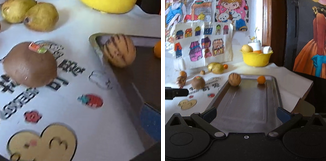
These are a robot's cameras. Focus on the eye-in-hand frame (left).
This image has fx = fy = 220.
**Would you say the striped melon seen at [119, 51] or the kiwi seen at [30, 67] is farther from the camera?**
The striped melon.

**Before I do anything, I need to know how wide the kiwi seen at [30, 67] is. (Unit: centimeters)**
6.1 centimeters.

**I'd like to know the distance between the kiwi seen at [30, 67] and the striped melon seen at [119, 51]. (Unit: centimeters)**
14.2 centimeters.

